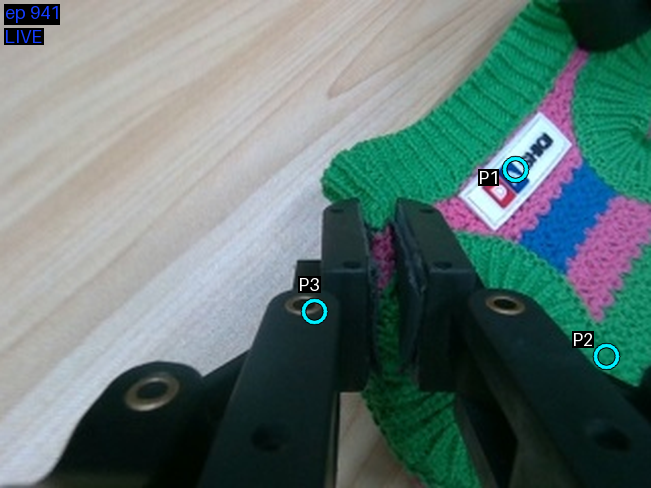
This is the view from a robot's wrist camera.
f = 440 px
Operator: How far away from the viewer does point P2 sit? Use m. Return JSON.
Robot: {"result_m": 0.097}
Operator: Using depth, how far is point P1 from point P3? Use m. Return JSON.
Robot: {"result_m": 0.077}
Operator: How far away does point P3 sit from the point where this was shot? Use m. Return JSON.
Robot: {"result_m": 0.073}
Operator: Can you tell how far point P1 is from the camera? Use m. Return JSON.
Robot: {"result_m": 0.118}
